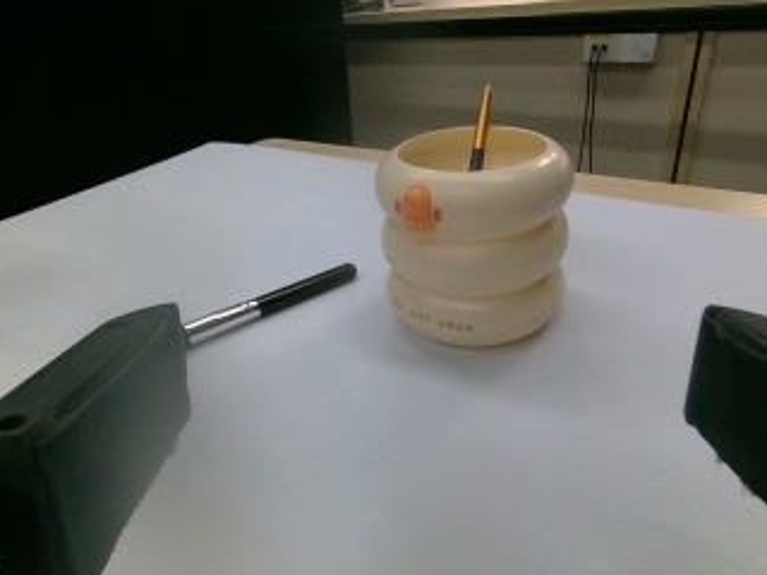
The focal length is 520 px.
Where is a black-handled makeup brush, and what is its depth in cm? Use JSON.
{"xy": [269, 300], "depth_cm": 33.3}
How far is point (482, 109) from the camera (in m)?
0.30
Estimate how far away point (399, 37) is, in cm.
126.3
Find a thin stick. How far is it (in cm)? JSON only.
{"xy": [480, 125], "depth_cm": 30.0}
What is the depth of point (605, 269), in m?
0.34
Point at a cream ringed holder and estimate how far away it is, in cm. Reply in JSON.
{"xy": [475, 235], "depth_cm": 24.5}
